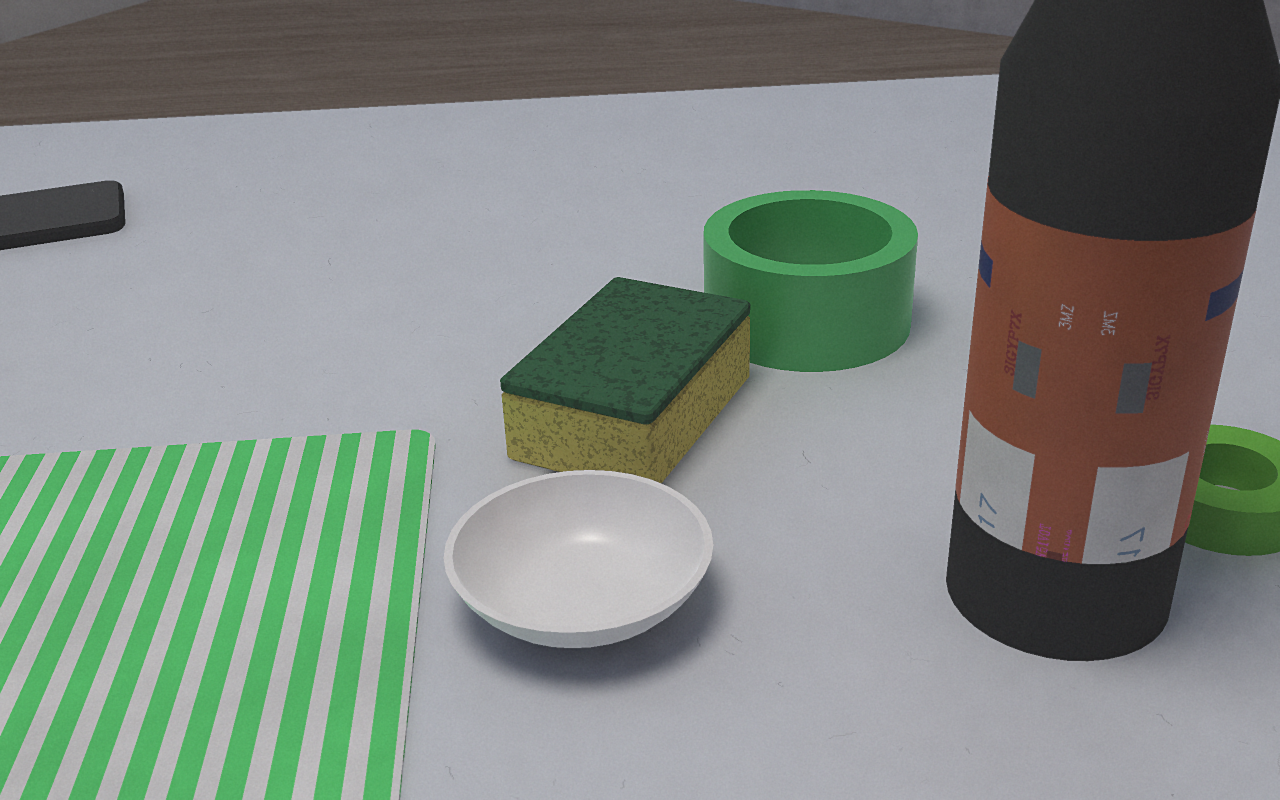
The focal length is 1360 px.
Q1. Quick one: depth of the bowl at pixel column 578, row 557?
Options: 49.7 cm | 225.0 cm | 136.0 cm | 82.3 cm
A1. 49.7 cm

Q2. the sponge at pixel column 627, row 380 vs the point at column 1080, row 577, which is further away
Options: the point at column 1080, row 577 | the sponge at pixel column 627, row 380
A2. the sponge at pixel column 627, row 380

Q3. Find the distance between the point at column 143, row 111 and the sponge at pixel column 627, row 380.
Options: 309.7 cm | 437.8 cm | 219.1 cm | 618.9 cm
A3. 309.7 cm

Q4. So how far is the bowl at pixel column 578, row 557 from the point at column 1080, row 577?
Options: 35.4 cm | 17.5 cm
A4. 17.5 cm

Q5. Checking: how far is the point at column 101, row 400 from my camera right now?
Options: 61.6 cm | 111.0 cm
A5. 61.6 cm

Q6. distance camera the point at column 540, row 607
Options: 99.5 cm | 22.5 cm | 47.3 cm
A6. 47.3 cm

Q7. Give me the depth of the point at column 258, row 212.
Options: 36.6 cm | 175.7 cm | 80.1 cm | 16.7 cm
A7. 80.1 cm

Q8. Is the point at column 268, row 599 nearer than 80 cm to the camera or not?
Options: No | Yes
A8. Yes

